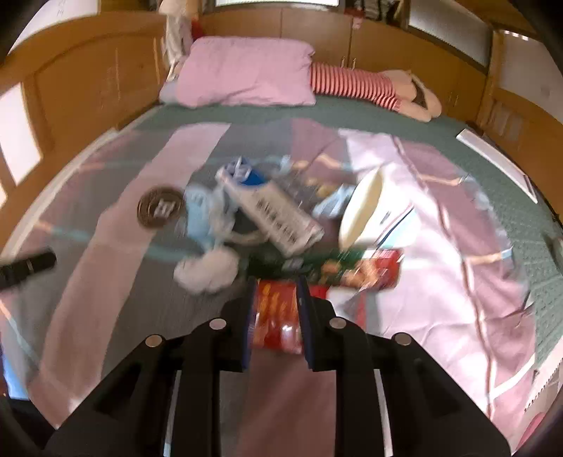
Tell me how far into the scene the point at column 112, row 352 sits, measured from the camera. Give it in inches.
It's 5.4 inches away.
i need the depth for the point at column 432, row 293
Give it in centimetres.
The camera is 19.5 centimetres from the point at column 432, row 293.
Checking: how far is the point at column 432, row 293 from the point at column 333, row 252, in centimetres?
Roughly 13.7 centimetres in a straight line.
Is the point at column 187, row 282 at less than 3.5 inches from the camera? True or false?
False
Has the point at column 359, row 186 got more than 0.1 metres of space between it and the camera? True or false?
True
